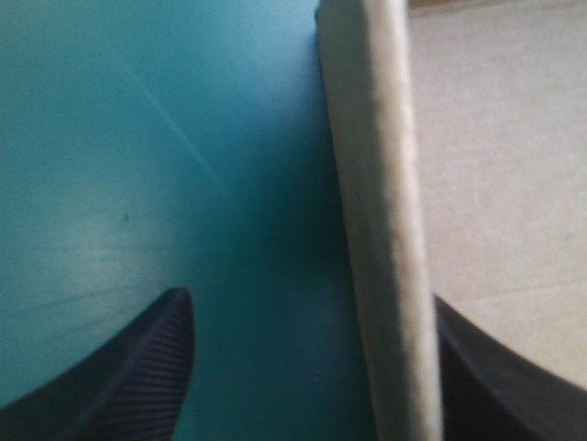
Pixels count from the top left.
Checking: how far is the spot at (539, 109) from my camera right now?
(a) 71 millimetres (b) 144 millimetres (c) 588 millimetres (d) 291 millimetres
(b) 144 millimetres

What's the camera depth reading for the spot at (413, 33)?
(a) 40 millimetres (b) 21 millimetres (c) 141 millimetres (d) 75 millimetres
(c) 141 millimetres

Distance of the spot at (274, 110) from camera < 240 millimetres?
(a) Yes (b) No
(a) Yes

